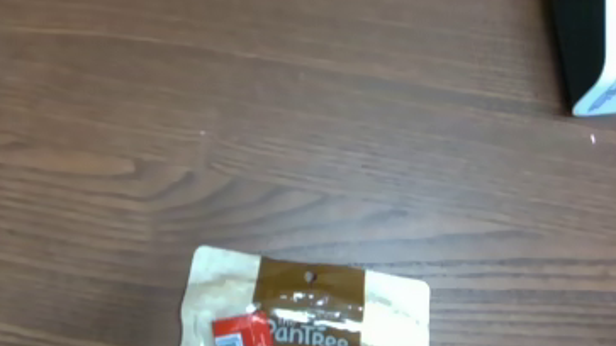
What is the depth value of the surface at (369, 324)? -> 34.0 cm.
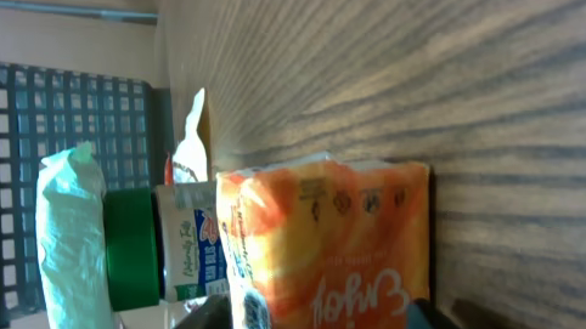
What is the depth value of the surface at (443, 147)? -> 9.8 cm.
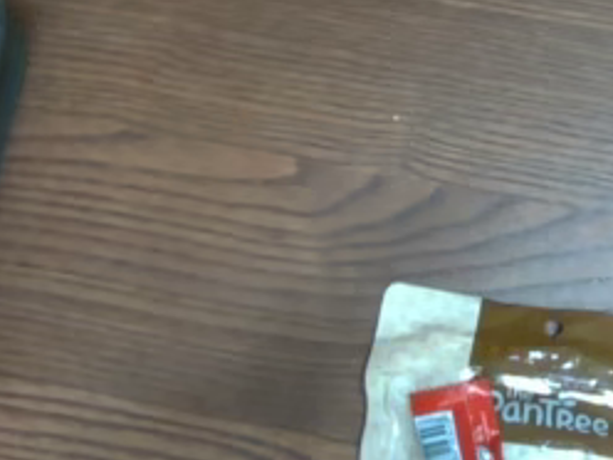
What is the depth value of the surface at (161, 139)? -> 39.9 cm.
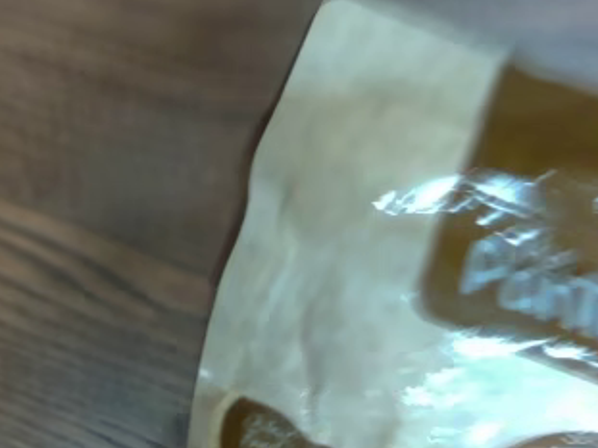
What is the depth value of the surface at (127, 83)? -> 15.8 cm.
